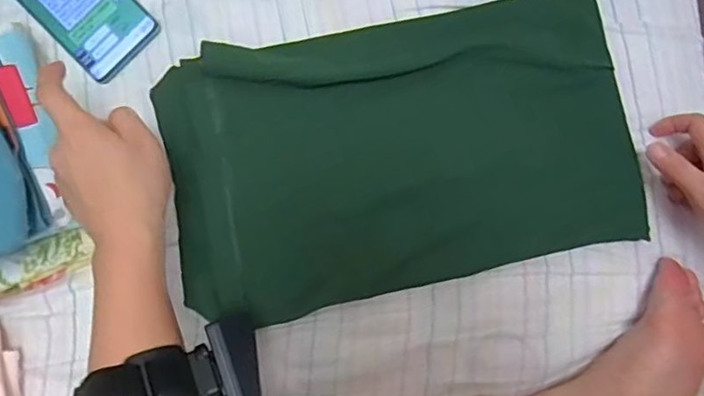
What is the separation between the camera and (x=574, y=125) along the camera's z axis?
18.65 inches

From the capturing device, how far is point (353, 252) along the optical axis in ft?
1.581

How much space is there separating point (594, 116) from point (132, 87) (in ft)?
1.307

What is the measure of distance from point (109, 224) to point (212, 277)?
11.8 cm

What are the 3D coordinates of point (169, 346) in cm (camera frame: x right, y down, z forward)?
(-10.8, 8.8, 36.3)

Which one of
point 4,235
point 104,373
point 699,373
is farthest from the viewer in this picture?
point 699,373

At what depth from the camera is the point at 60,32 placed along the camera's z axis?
1.704 feet

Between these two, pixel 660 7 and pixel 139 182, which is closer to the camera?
pixel 139 182

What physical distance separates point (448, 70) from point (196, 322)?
29.7 cm

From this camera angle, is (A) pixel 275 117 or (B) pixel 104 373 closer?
(B) pixel 104 373

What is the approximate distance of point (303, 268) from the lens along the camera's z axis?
0.477m

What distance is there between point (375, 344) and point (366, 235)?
0.305ft

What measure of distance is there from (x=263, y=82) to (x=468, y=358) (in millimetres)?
286

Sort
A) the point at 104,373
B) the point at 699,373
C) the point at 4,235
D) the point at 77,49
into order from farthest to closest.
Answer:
the point at 77,49 > the point at 699,373 > the point at 4,235 > the point at 104,373

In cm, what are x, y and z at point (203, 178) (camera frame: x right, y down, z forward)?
(-12.1, -1.7, 48.7)

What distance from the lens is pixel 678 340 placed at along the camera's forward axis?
0.453 meters

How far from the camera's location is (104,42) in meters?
0.514

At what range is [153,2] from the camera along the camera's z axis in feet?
1.680

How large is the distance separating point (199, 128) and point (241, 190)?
0.062 metres

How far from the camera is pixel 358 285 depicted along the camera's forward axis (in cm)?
48.1

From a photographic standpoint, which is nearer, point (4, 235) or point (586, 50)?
point (4, 235)

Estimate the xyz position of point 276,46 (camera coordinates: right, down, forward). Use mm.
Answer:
(-62, -128, 481)

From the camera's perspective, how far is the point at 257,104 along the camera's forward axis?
48.1 centimetres
